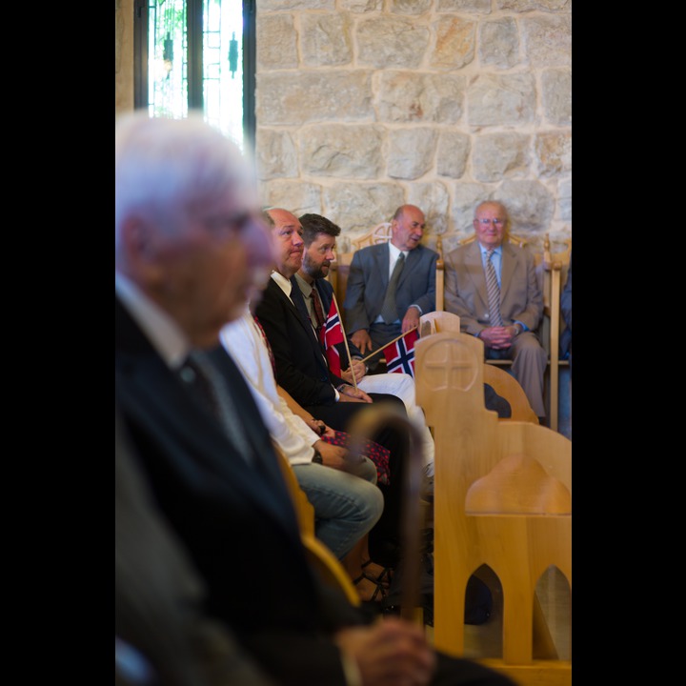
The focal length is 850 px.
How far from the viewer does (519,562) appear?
78.2 inches

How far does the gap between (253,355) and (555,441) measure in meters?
0.70

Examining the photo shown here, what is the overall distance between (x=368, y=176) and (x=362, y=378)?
2.09 m

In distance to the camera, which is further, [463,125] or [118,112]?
[463,125]

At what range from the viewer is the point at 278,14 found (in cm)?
530

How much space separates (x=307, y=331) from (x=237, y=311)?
1.84 metres

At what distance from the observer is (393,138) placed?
17.7 feet

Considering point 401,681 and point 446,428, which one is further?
point 446,428

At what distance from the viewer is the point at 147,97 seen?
4.95 m

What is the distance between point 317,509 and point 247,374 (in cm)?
45

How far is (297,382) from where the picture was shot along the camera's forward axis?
2.68 meters

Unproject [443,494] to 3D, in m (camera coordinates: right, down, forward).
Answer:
(0.24, 0.36, 2.01)

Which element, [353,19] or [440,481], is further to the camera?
[353,19]

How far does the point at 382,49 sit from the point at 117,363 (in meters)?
4.76

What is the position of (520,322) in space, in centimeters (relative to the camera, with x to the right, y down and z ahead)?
(102, -12, 489)

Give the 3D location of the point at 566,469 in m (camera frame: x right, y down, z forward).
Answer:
(0.50, 0.28, 1.89)

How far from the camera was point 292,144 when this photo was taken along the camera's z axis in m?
5.40

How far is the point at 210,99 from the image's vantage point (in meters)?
5.43

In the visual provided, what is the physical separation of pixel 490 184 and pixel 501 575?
3.78 meters

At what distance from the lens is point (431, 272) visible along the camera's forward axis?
5.06m

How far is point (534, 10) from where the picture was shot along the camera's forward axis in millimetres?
5172

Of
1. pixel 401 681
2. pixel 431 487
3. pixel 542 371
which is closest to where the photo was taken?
pixel 401 681

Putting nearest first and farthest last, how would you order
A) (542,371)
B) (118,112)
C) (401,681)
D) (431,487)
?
(401,681) < (431,487) < (118,112) < (542,371)
